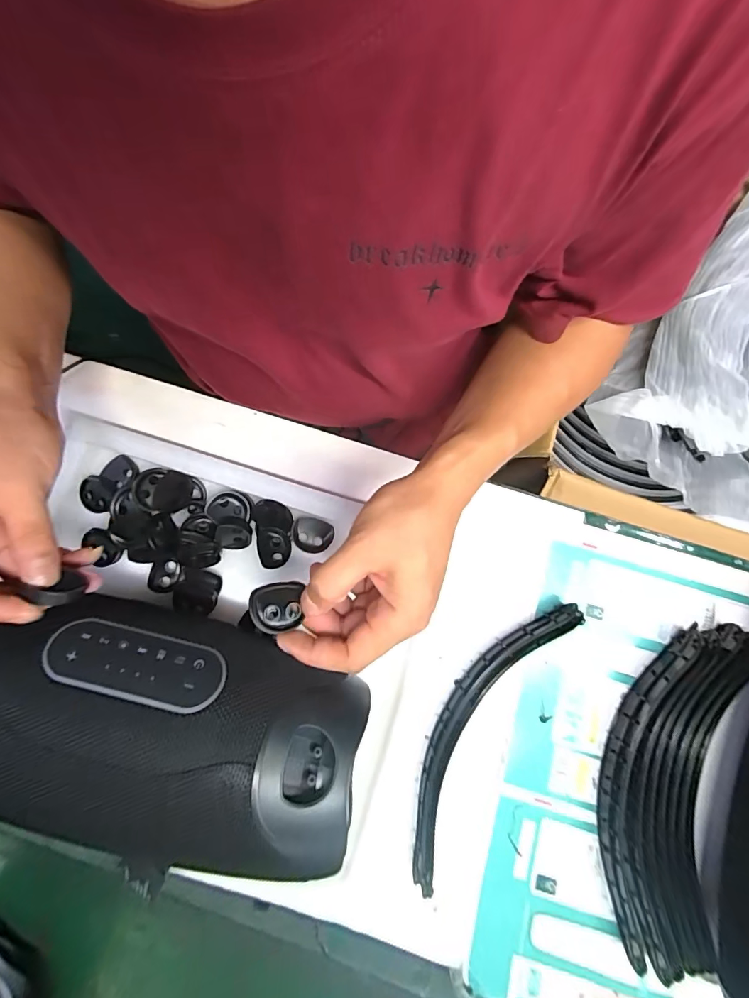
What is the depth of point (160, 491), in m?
0.359
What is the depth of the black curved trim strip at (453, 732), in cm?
35.3
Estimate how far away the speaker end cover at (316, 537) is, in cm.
37.2
